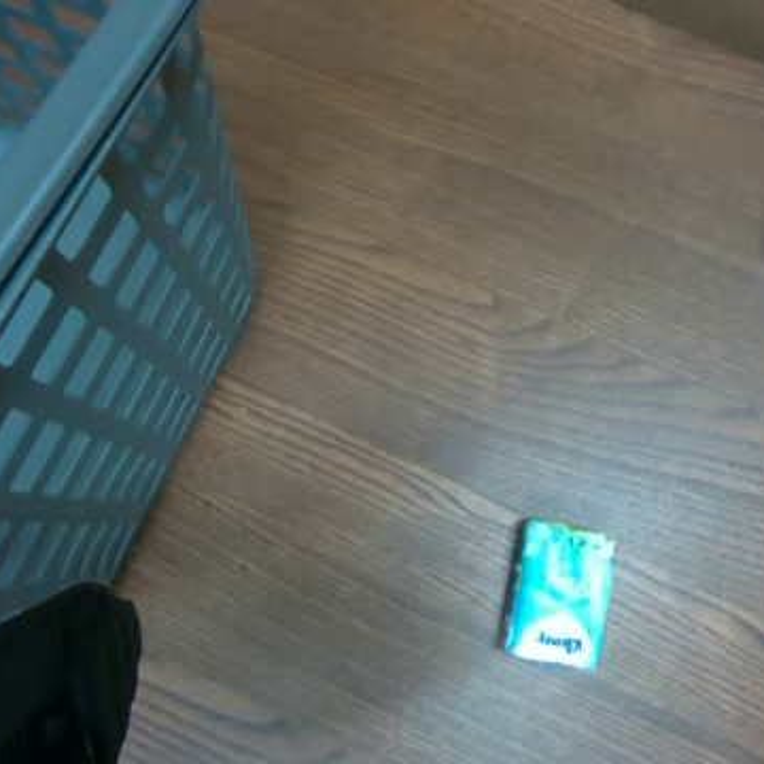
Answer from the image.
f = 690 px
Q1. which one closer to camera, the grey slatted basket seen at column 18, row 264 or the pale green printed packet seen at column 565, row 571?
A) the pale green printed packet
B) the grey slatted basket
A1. B) the grey slatted basket

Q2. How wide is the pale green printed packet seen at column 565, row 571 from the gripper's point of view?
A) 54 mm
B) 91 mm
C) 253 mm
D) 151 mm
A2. A) 54 mm

